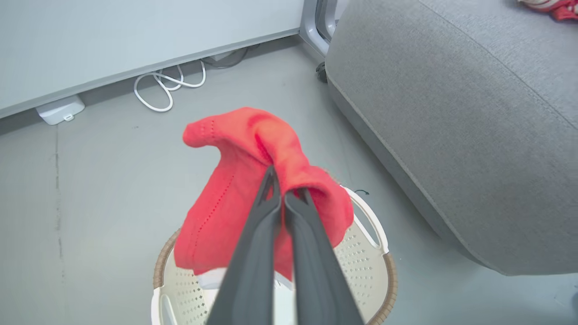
The spot at column 356, row 235 is how far from the spot at column 431, row 112 (inches)? 8.8 inches
Where in the image do you see the basket, and how far from the camera (in inches)? column 375, row 253, 12.6 inches
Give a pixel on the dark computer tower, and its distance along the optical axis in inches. I don't see any dark computer tower in this image.
Find the depth of the spot at column 335, row 111. I need it in inches. 25.1 inches
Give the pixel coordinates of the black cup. This photo doesn't show any black cup.
